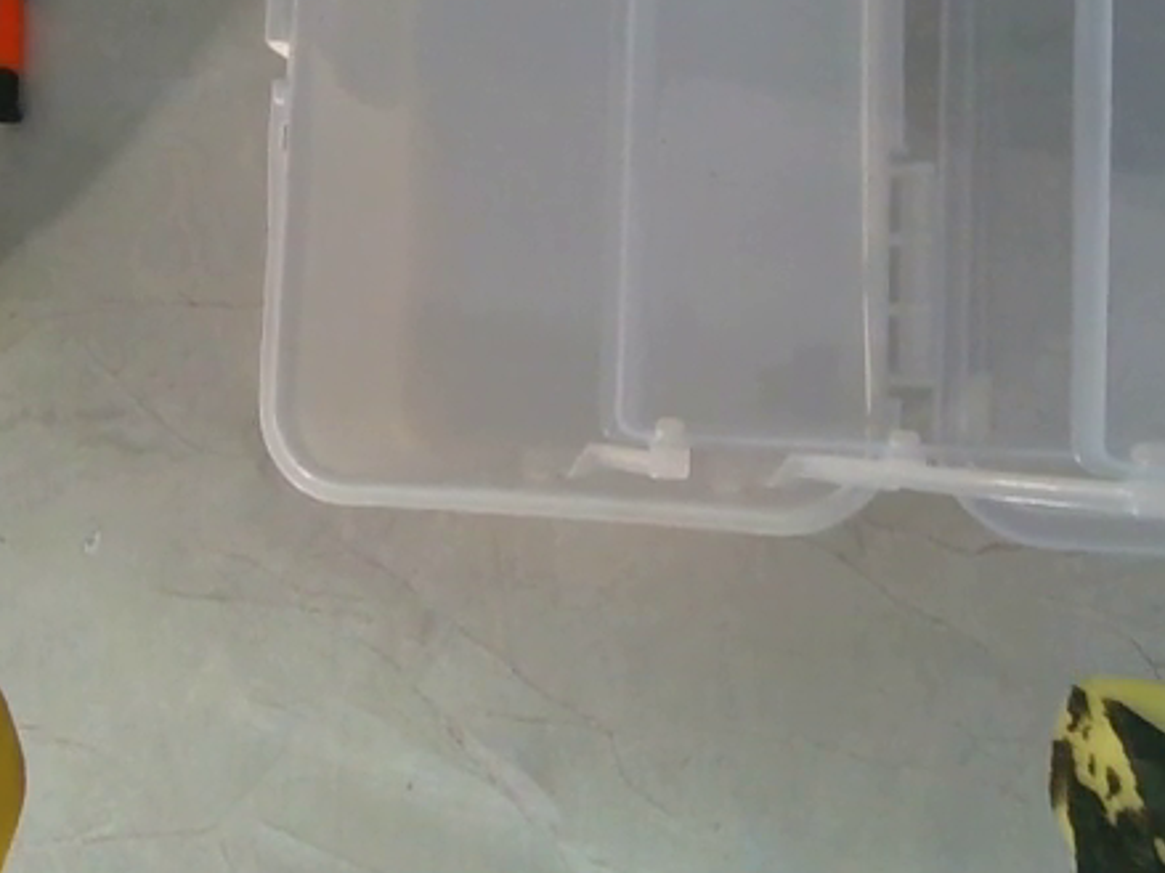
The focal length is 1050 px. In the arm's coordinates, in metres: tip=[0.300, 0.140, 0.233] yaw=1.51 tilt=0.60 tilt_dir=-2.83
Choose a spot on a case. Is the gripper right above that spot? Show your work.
Case: pixel (553, 104)
Spot straight below the gripper: (712, 529)
Offset right in the picture ≈ -0.044 m
Offset up in the picture ≈ 0.131 m
Picture right, in the arm's axes = (cos(yaw), sin(yaw)) = (cos(1.51), sin(1.51)) = (0.061, 0.998)
Picture up, in the arm's axes = (-sin(yaw), cos(yaw)) = (-0.998, 0.061)
Move = offset right × picture right + offset up × picture up = -0.044 × (0.061, 0.998) + 0.131 × (-0.998, 0.061) = (-0.133, -0.036) m
Goal = tip + move = (0.300, 0.140) + (-0.133, -0.036) = (0.167, 0.104) m
Length of the move = √((-0.133)² + (-0.036)²) = 0.138 m
Lined up (within 0.02 m)? 0.138 ≥ 0.02, so no
